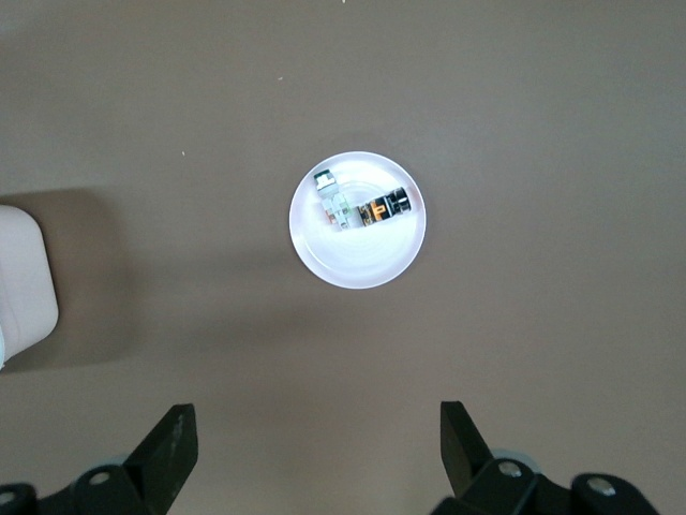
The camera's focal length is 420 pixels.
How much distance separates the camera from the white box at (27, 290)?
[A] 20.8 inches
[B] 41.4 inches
[A] 20.8 inches
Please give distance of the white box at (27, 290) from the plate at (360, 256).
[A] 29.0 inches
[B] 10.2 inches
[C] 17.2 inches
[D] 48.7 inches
[C] 17.2 inches
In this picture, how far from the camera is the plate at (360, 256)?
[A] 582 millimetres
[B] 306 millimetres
[A] 582 millimetres
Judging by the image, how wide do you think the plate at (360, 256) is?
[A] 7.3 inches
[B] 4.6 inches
[A] 7.3 inches
